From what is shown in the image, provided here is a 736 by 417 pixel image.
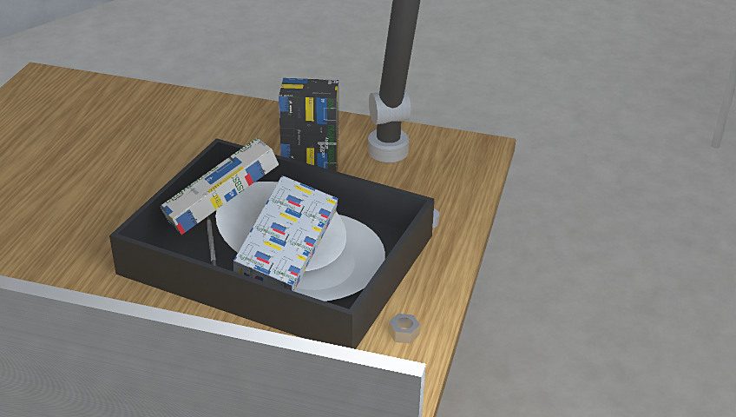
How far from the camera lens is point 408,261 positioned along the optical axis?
5.070ft

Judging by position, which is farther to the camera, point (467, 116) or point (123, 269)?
point (467, 116)

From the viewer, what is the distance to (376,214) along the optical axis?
1646 mm

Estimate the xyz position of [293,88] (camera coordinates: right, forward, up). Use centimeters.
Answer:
(-12.4, 168.5, 20.1)

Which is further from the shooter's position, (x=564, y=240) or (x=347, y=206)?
(x=564, y=240)

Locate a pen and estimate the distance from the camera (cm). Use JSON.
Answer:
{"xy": [211, 241], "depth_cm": 159.5}

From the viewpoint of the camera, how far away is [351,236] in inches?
63.19

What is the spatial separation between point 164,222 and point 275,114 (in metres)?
0.40

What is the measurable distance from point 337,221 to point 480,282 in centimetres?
102.5

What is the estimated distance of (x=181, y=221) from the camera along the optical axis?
152.8 cm

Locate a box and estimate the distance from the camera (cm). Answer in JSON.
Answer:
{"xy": [310, 121], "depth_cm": 168.6}

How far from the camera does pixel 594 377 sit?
230.5cm

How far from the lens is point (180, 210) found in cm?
152.4

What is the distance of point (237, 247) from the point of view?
1511mm

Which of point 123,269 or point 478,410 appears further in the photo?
point 478,410

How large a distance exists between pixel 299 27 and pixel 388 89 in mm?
2077

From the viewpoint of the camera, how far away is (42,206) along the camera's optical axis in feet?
5.51

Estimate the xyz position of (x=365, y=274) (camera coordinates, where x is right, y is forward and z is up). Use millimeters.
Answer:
(-3, 1528, -99)

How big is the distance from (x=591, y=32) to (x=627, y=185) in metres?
0.98
